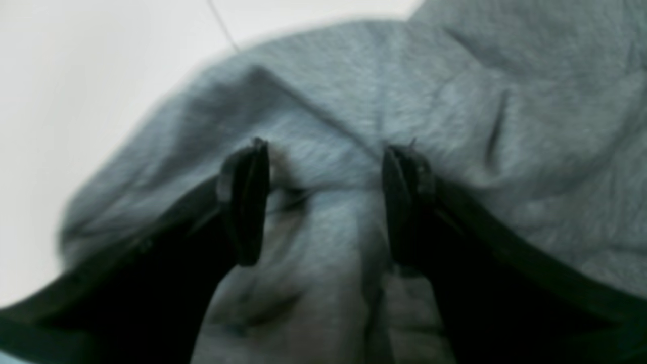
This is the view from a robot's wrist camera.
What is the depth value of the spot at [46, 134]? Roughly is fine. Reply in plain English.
The distance from the camera to the spot at [46, 134] comes out to 20 centimeters.
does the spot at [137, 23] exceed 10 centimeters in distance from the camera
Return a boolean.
true
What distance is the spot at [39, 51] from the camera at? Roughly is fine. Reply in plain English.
The depth of the spot at [39, 51] is 22 centimeters.
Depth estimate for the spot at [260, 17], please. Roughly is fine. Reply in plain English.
The spot at [260, 17] appears at a camera distance of 20 centimeters.
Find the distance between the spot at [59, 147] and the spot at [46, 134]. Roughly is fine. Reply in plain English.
The distance of the spot at [59, 147] from the spot at [46, 134] is about 2 centimeters.
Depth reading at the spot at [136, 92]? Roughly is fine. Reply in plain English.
The photo places the spot at [136, 92] at a depth of 20 centimeters.
